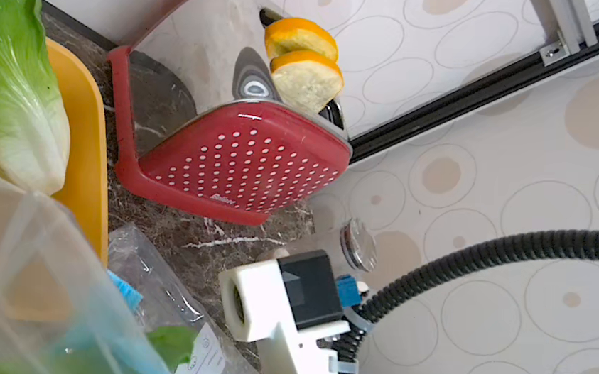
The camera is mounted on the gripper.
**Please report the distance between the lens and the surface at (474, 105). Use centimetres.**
88.1 centimetres

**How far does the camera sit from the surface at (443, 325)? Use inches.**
32.1 inches

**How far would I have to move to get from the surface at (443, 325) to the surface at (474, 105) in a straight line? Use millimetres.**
334 millimetres

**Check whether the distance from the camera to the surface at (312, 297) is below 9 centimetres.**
no

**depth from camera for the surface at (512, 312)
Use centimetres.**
77.8 centimetres

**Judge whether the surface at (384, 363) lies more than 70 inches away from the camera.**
no

